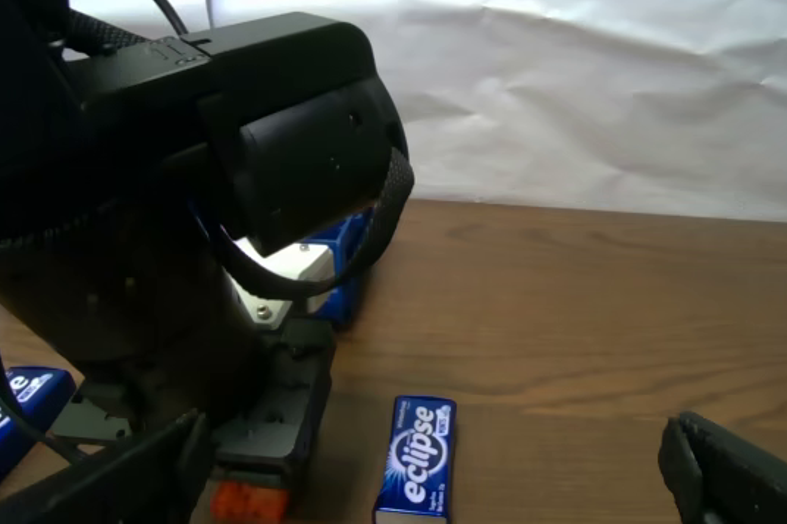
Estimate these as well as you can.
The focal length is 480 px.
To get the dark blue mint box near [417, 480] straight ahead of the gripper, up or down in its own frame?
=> down
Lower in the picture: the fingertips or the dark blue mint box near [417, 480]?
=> the dark blue mint box near [417, 480]
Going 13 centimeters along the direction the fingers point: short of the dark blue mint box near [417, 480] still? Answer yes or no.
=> no
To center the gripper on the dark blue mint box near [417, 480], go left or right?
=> left
